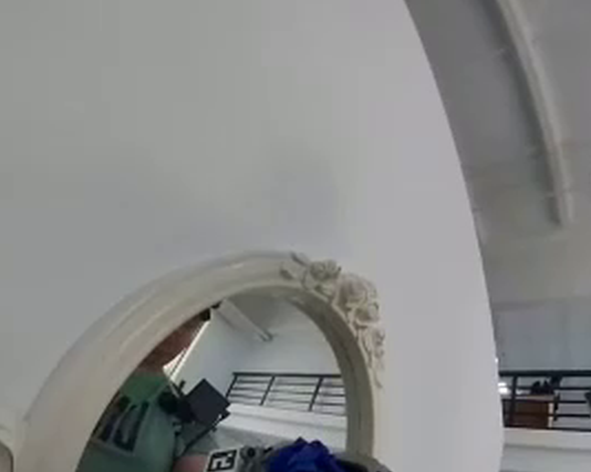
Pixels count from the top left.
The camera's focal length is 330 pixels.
What's the depth of the spot at [448, 357] in this frame? Use feet. Round it. Don't use digits.
Three feet
Find the depth of the spot at [525, 167]. Use feet. Round it. Don't use digits.
Sixteen feet
Which is closer to the camera if you compare the spot at [167, 331] and the spot at [561, 357]?
The spot at [167, 331]
How far is the spot at [532, 162] from me, looking through this camera? Use feet. Round it. Don't use digits.
Fifteen feet
How distant is the spot at [49, 371] from the spot at [561, 357]? Use feet. Round it. Don't use digits.
Twenty-three feet
